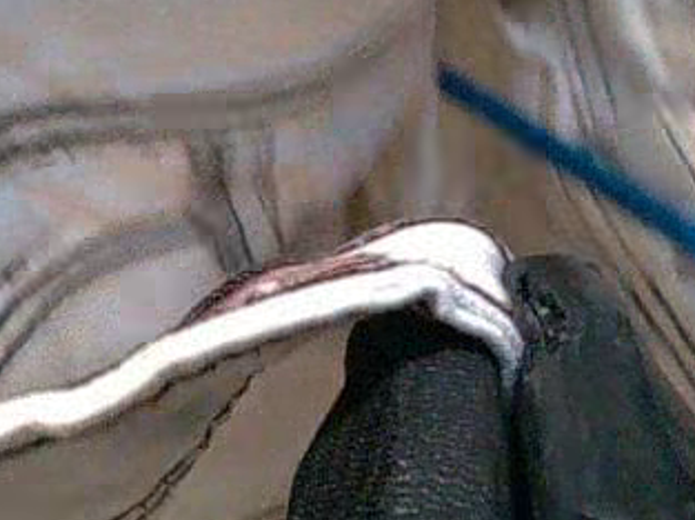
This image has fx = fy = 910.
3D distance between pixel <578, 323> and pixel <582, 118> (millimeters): 110
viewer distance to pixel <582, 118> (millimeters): 174
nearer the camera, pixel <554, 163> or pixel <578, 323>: pixel <578, 323>
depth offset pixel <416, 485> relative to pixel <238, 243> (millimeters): -84
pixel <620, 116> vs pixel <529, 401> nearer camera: pixel <529, 401>
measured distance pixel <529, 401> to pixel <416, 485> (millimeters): 12
